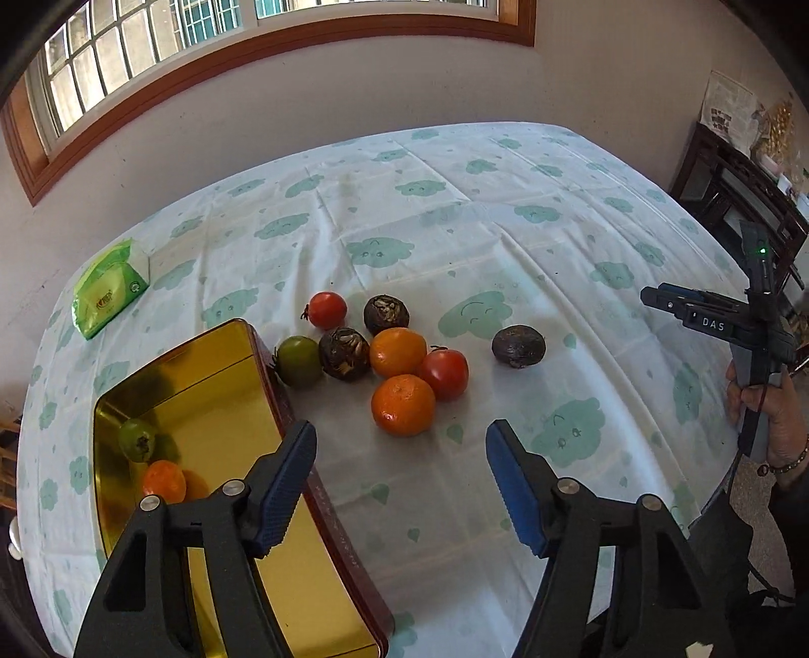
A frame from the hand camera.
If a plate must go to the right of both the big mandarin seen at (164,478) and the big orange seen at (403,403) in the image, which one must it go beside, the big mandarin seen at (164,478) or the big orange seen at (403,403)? the big orange
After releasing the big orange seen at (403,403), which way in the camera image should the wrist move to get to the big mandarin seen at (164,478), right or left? left
